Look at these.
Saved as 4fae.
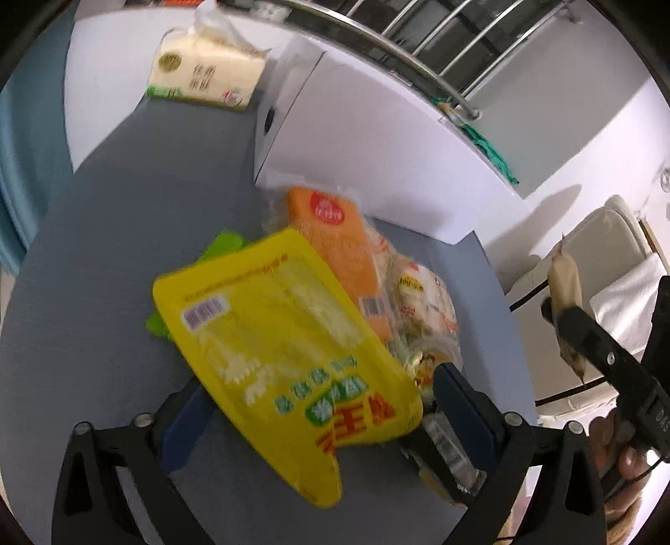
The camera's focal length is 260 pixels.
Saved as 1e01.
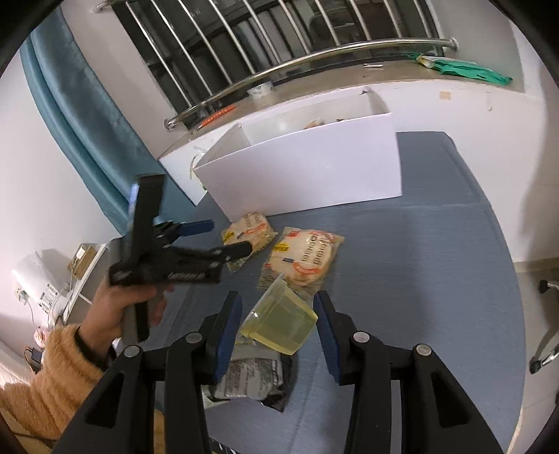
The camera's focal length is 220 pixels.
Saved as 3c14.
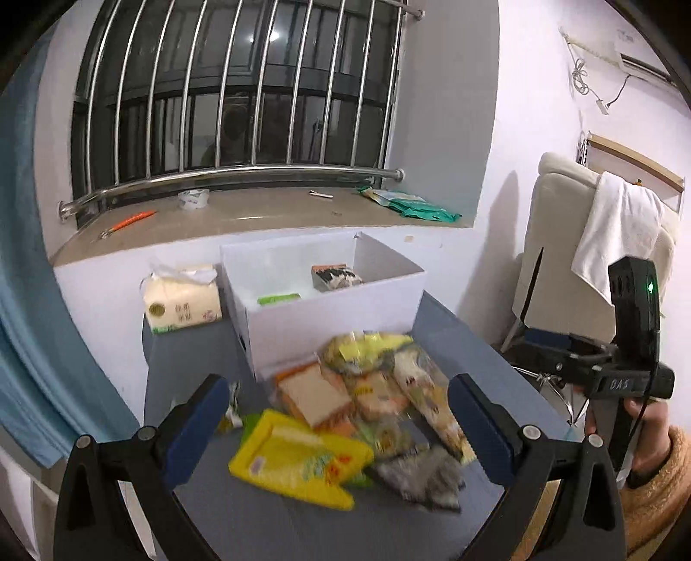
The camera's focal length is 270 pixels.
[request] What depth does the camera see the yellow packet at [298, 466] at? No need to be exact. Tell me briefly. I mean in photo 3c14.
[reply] Close to 208 mm.
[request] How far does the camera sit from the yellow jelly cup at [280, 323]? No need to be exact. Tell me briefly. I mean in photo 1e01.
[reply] About 106 mm from the camera.
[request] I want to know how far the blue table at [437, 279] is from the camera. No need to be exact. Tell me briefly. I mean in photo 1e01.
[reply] 167 mm or so.
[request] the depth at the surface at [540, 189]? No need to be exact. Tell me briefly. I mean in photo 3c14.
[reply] Looks like 568 mm.
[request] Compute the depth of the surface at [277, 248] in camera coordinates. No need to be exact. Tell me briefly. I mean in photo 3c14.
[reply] 475 mm.
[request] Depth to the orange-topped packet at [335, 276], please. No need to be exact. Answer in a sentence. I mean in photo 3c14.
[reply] The camera is 515 mm from the orange-topped packet at [335, 276].
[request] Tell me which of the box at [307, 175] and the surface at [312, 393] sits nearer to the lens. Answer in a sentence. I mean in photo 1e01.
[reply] I'd say the surface at [312, 393].
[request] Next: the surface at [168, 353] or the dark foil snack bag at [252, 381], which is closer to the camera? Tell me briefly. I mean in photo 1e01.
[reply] Closer: the surface at [168, 353]
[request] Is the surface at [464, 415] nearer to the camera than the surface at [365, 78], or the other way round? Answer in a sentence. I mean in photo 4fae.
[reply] The nearer one is the surface at [464, 415].
